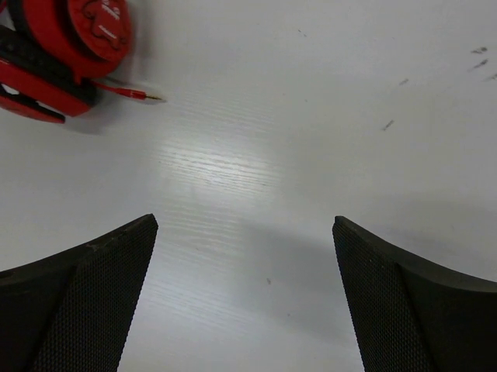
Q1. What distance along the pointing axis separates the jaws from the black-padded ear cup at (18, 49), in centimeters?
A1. About 12 cm.

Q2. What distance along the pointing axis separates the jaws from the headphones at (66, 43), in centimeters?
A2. About 13 cm.

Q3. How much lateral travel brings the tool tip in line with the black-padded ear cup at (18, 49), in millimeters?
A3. 154 mm left.

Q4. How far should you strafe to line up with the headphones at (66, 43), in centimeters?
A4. 13 cm left.

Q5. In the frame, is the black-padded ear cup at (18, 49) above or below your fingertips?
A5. Above.

